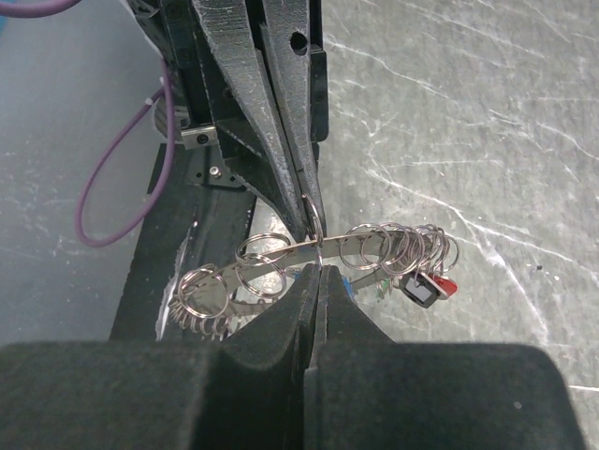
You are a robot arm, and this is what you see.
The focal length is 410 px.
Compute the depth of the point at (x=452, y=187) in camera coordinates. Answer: That's 0.431 m.
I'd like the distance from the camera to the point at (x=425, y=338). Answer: Estimated at 0.388 m.
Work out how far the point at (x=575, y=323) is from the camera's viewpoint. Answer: Approximately 0.369 m.
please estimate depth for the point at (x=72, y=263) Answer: Roughly 0.469 m from the viewpoint.
